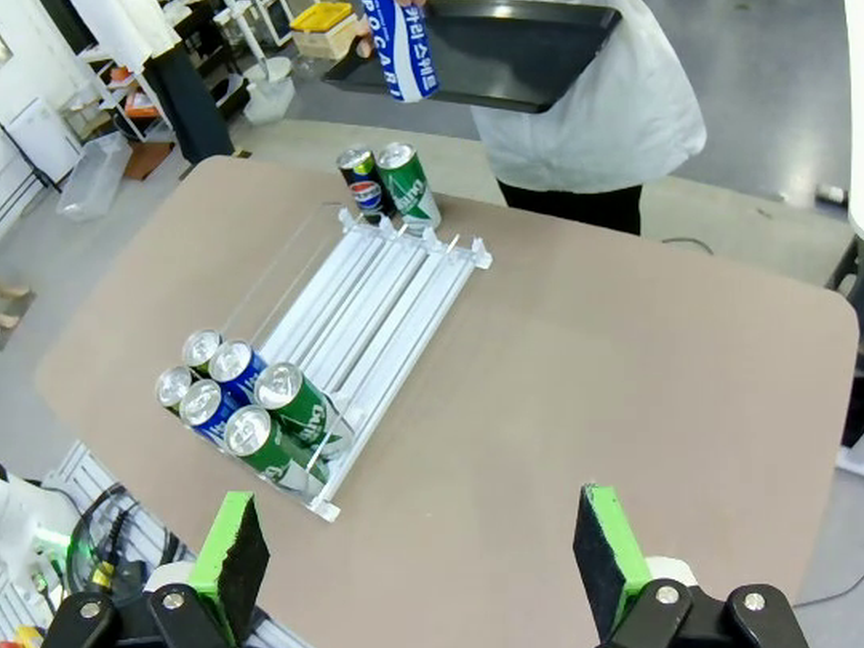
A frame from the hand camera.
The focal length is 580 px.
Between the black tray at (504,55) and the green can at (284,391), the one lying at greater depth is the black tray.
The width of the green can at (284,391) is 50 mm.
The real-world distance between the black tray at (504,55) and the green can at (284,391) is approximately 521 mm.
